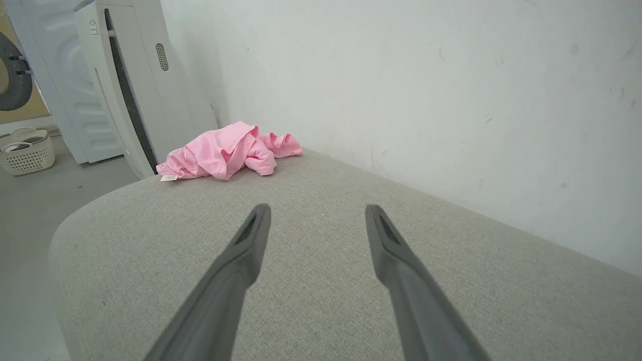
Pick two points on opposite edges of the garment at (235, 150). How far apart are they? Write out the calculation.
True span ~ 26.2 cm
Edges: (167, 159), (297, 142)
Span in the image = sqrt((297 - 167)**2 + (159 - 142)**2) = 131 px
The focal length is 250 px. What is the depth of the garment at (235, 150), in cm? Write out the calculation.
Depth = focal length * true span / span in the image = 250 * 26.2 / 131 = 50.0 cm
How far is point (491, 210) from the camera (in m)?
0.516
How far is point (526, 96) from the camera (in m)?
0.410
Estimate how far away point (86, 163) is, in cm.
134.7
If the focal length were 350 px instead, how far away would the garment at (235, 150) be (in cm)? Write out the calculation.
Depth = focal length * true span / span in the image = 350 * 26.2 / 131 = 70.0 cm
